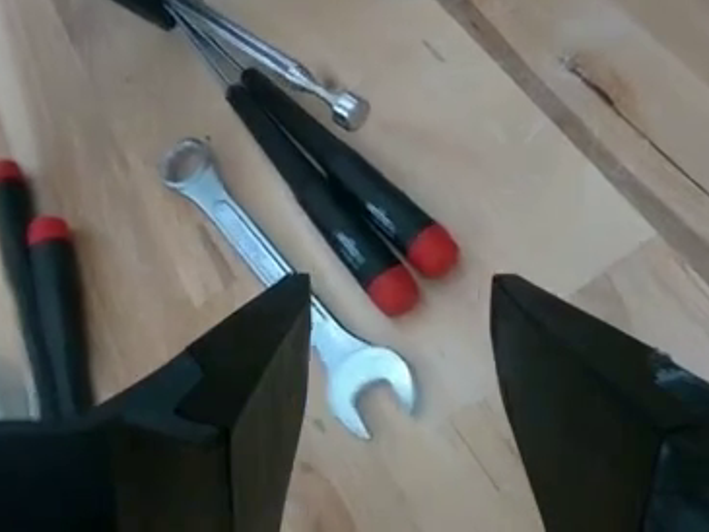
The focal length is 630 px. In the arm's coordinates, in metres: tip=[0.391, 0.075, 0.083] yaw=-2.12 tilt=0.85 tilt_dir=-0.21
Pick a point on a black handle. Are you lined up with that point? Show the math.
Black handle: at (424, 241)
Going straight down, the gripper lands at: (484, 364)
Gap right in the picture: about -0.012 m
Gap up in the picture: about 0.034 m
Picture right, in the arm's axes = (cos(yaw), sin(yaw)) = (cos(-2.12), sin(-2.12)) = (-0.522, -0.853)
Picture up, in the arm's axes = (-sin(yaw), cos(yaw)) = (0.853, -0.522)
Move = gap right * picture right + gap up * picture up = -0.012 * (-0.522, -0.853) + 0.034 * (0.853, -0.522) = (0.035, -0.008) m
Goal = tip + move = (0.391, 0.075) + (0.035, -0.008) = (0.426, 0.067) m
Distance to move = sqrt(0.035^2 + (-0.008)^2) = 0.036 m
Lined up (within 0.02 m)? 0.036 >= 0.02, so no
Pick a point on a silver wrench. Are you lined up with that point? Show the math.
Silver wrench: at (360, 365)
Going straight down, the gripper lands at: (484, 364)
Gap right in the picture: about -0.036 m
Gap up in the picture: about 0.001 m
Picture right, in the arm's axes = (cos(yaw), sin(yaw)) = (cos(-2.12), sin(-2.12)) = (-0.522, -0.853)
Picture up, in the arm's axes = (-sin(yaw), cos(yaw)) = (0.853, -0.522)
Move = gap right * picture right + gap up * picture up = -0.036 * (-0.522, -0.853) + 0.001 * (0.853, -0.522) = (0.020, 0.030) m
Goal = tip + move = (0.391, 0.075) + (0.020, 0.030) = (0.411, 0.105) m
Distance to move = sqrt(0.020^2 + 0.030^2) = 0.036 m
Lined up (within 0.02 m)? 0.036 >= 0.02, so no
